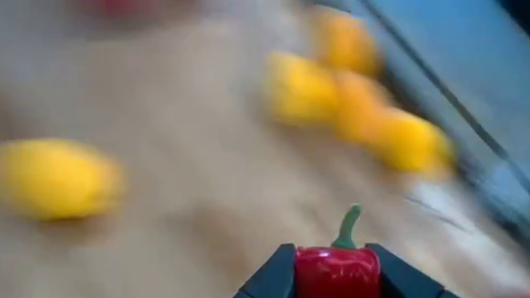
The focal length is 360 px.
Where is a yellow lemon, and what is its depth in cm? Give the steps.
Pixel: (56, 180)
Edge pixels: (52, 138), (58, 219)
Span in the image = √((58 − 52)² + (219 − 138)²) = 81 px
Real span ≈ 5.5 cm
Distance from the camera = focal length × real span / span in the image = 360 × 5.5 / 81 = 24.4 cm
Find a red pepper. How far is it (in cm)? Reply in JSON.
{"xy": [338, 294], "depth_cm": 8.1}
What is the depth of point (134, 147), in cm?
29.4
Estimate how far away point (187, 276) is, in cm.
27.0
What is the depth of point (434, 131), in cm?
35.0
